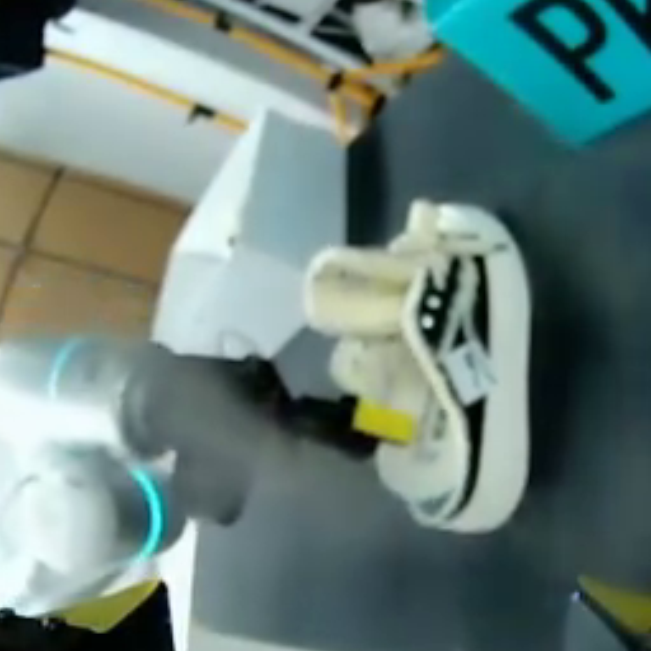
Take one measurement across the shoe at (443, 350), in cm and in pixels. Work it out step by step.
Real size ≈ 20.3 cm
Edges: (392, 239), (515, 507)
Size in pixels = √((515 − 392)² + (507 − 239)²) = 295 px
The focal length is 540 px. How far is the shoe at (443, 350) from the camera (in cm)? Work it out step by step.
Depth = focal length × real size / size in pixels = 540 × 20.3 / 295 = 37.2 cm
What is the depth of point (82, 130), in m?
1.73
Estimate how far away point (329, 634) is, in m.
0.47
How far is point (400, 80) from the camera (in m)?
2.28
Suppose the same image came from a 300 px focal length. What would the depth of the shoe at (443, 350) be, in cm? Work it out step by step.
Depth = focal length × real size / size in pixels = 300 × 20.3 / 295 = 20.6 cm
